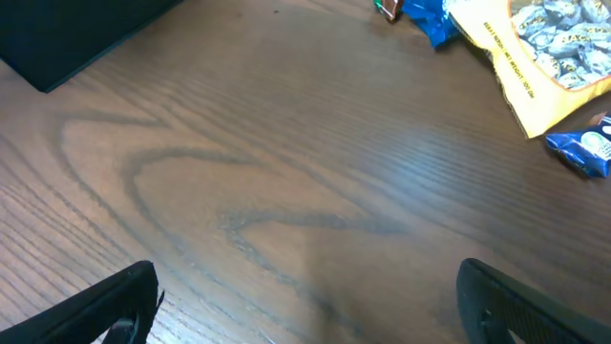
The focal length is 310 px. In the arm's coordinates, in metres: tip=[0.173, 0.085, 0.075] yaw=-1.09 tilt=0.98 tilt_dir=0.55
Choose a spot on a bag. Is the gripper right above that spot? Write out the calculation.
Bag: at (544, 37)
Where the gripper would land: (318, 317)
Gap right in the image ≈ 0.156 m
Gap up in the image ≈ 0.162 m
Image right, in the arm's axes = (cos(yaw), sin(yaw)) = (cos(-1.09), sin(-1.09)) = (0.462, -0.887)
Image up, in the arm's axes = (-sin(yaw), cos(yaw)) = (0.887, 0.462)
Move = gap right × image right + gap up × image up = 0.156 × (0.462, -0.887) + 0.162 × (0.887, 0.462) = (0.216, -0.064) m
Goal = tip + move = (0.173, 0.085) + (0.216, -0.064) = (0.389, 0.021) m
Distance to move = √(0.216² + (-0.064)²) = 0.225 m
Lined up (within 0.02 m)? 0.225 ≥ 0.02, so no
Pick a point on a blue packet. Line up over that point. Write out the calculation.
Blue packet: at (582, 147)
Where the gripper would land: (318, 317)
Gap right in the image ≈ 0.157 m
Gap up in the image ≈ 0.086 m
Image right, in the arm's axes = (cos(yaw), sin(yaw)) = (cos(-1.09), sin(-1.09)) = (0.462, -0.887)
Image up, in the arm's axes = (-sin(yaw), cos(yaw)) = (0.887, 0.462)
Move = gap right × image right + gap up × image up = 0.157 × (0.462, -0.887) + 0.086 × (0.887, 0.462) = (0.149, -0.100) m
Goal = tip + move = (0.173, 0.085) + (0.149, -0.100) = (0.322, -0.015) m
Distance to move = √(0.149² + (-0.100)²) = 0.179 m
Lined up before the move (within 0.02 m)? 0.179 ≥ 0.02, so no
